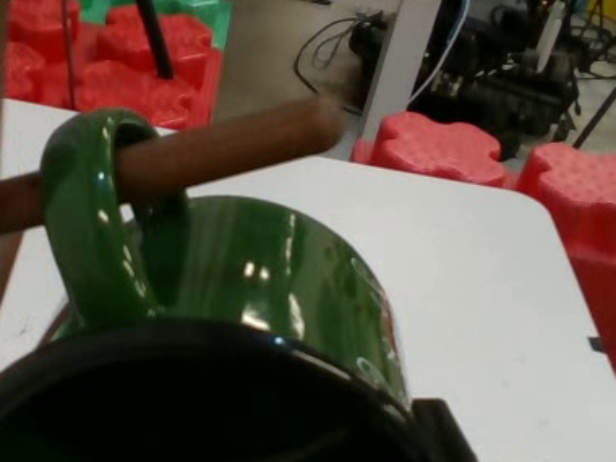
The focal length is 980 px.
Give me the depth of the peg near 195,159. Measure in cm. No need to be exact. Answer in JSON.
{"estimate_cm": 16}

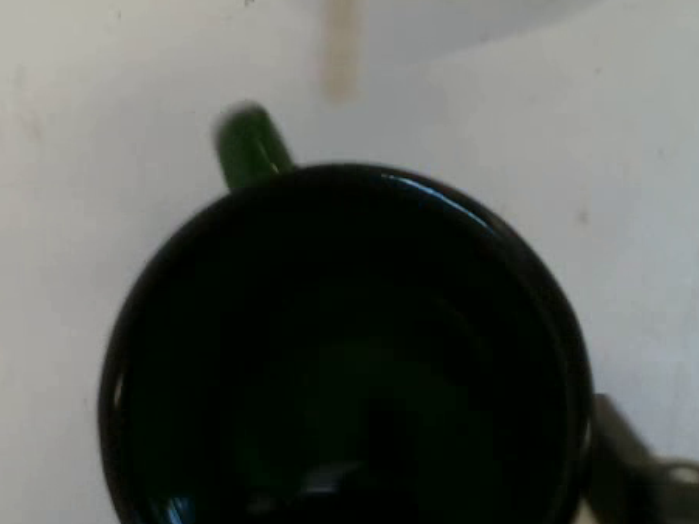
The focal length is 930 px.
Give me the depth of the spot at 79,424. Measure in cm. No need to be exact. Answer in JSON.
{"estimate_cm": 27}

